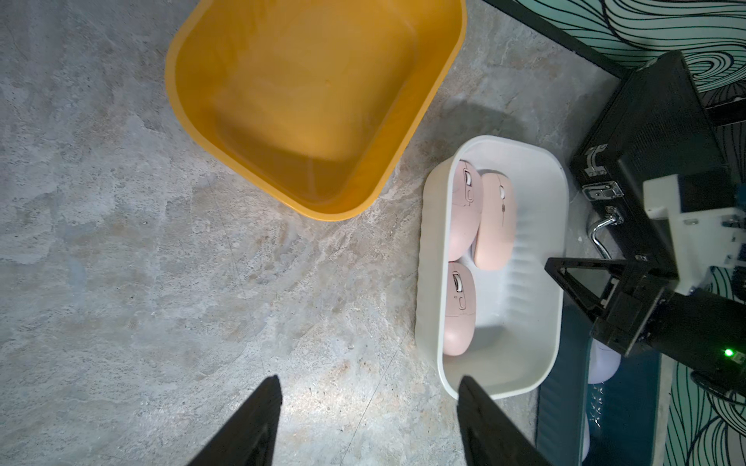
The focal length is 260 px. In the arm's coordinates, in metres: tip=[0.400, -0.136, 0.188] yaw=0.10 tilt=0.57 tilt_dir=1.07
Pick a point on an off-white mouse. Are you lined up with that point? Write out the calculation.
Off-white mouse: at (459, 292)
Where the gripper would land: (308, 290)
Error right in the picture ~ 0.168 m
Error up in the picture ~ -0.009 m
Picture right, in the arm's axes = (cos(yaw), sin(yaw)) = (cos(0.10), sin(0.10)) = (0.995, 0.100)
Picture up, in the arm's axes = (-sin(yaw), cos(yaw)) = (-0.100, 0.995)
Move = error right * picture right + error up * picture up = 0.168 * (0.995, 0.100) + (-0.009) * (-0.100, 0.995) = (0.168, 0.008) m
Target = tip + move = (0.400, -0.136) + (0.168, 0.008) = (0.568, -0.128) m
Length of the move = sqrt(0.168**2 + 0.008**2) = 0.168 m
Lined up (within 0.02 m)? 0.168 >= 0.02, so no
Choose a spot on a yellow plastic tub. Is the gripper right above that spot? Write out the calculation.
Yellow plastic tub: at (301, 84)
Where the gripper would land: (308, 290)
Error right in the picture ~ -0.007 m
Error up in the picture ~ 0.190 m
Picture right, in the arm's axes = (cos(yaw), sin(yaw)) = (cos(0.10), sin(0.10)) = (0.995, 0.100)
Picture up, in the arm's axes = (-sin(yaw), cos(yaw)) = (-0.100, 0.995)
Move = error right * picture right + error up * picture up = -0.007 * (0.995, 0.100) + 0.190 * (-0.100, 0.995) = (-0.026, 0.188) m
Target = tip + move = (0.400, -0.136) + (-0.026, 0.188) = (0.374, 0.052) m
Length of the move = sqrt((-0.026)**2 + 0.188**2) = 0.190 m
Lined up (within 0.02 m)? 0.190 >= 0.02, so no
